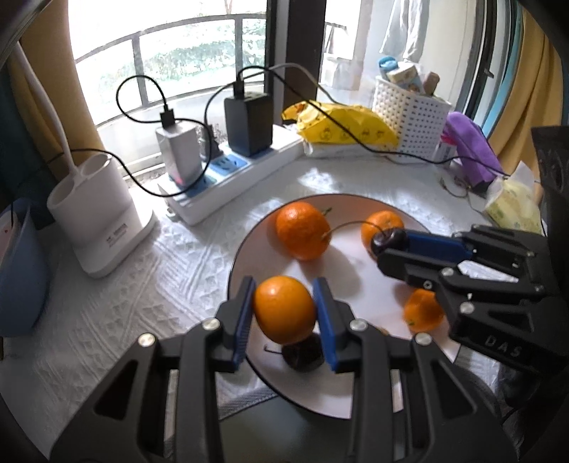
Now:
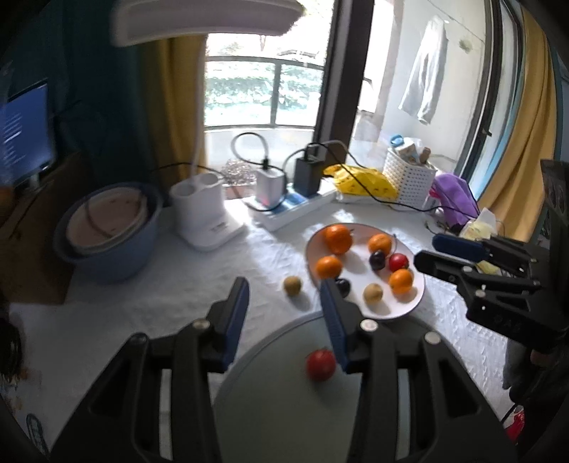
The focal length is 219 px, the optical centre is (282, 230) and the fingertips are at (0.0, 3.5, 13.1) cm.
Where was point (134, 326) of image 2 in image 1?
[48, 393]
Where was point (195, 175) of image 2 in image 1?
[77, 165]
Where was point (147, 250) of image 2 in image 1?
[36, 288]
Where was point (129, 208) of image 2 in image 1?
[6, 238]
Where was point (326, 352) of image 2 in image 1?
out of view
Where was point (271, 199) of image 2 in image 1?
[184, 172]
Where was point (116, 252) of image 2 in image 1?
out of view
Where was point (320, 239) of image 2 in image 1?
[269, 234]
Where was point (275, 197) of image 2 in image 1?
[190, 168]
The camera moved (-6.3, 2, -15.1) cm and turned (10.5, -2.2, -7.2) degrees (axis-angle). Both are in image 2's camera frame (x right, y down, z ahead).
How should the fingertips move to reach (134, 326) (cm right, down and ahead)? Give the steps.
Same point in image 1: (48, 393)
Lens distortion: too large to triangulate
Estimated depth ≈ 18.9 cm
Right of the camera ≈ -17.0 cm
Down from the camera ≈ 11.1 cm
From the fingertips = (right, down, depth) - fingertips = (-17.0, 11.1, 18.9) - (0.0, 3.5, 13.1) = (-17.0, 7.6, 5.8) cm
Between the fingers? no
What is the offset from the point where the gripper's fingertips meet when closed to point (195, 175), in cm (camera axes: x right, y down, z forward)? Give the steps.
Same point in image 1: (77, 165)
Lens distortion: too large to triangulate
Estimated depth ≈ 30.3 cm
Right of the camera ≈ -13.2 cm
Down from the camera ≈ -8.1 cm
From the fingertips = (right, down, depth) - fingertips = (-13.2, -8.1, 30.3) - (0.0, 3.5, 13.1) = (-13.2, -11.6, 17.2) cm
Between the fingers? no
